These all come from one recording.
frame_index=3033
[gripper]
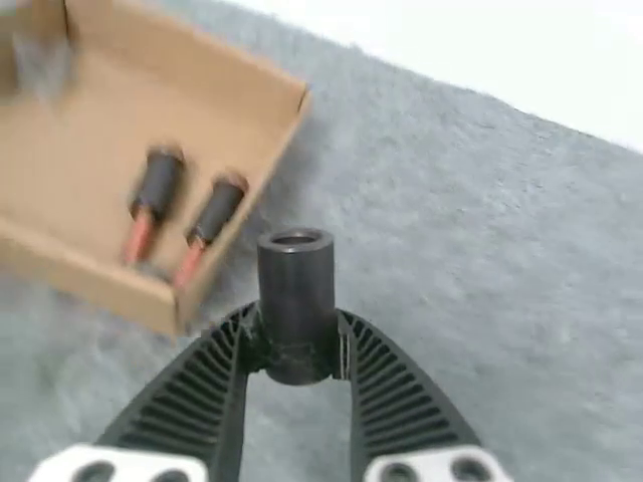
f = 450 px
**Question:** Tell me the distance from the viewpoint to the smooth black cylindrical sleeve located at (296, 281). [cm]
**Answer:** ~11 centimeters

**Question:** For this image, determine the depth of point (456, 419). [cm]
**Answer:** ~9 centimeters

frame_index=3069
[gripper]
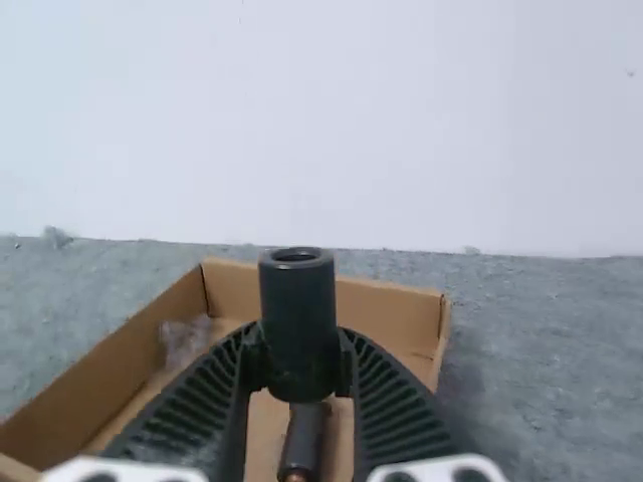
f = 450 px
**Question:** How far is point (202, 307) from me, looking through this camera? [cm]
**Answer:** ~29 centimeters

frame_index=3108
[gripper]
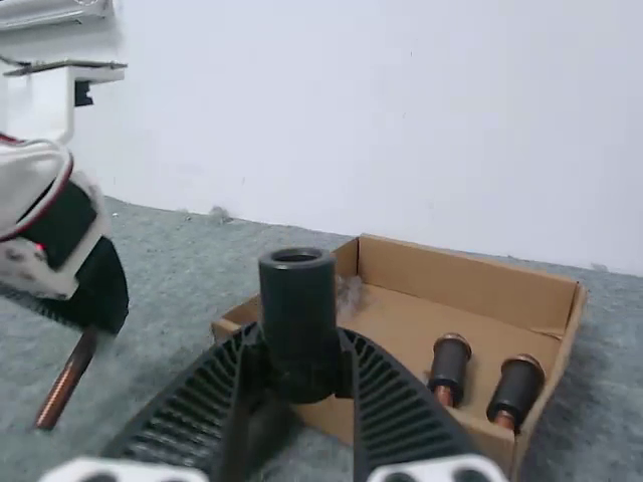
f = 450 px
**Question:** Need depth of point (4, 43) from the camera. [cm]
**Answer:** ~64 centimeters

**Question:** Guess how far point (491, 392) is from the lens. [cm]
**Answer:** ~24 centimeters

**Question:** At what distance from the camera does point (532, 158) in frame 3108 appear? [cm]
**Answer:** ~37 centimeters

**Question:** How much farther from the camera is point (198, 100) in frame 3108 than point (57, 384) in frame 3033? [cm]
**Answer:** 30 centimeters

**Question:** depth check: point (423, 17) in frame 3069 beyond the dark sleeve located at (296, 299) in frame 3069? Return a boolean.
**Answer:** true

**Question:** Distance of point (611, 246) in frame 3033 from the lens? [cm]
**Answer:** ~36 centimeters

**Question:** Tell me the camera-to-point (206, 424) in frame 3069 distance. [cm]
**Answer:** ~9 centimeters

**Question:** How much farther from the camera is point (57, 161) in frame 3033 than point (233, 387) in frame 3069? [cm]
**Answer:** 20 centimeters

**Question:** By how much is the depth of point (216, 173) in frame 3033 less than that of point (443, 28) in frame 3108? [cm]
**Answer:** 6 centimeters

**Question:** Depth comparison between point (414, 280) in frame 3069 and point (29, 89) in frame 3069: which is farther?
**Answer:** point (29, 89) in frame 3069

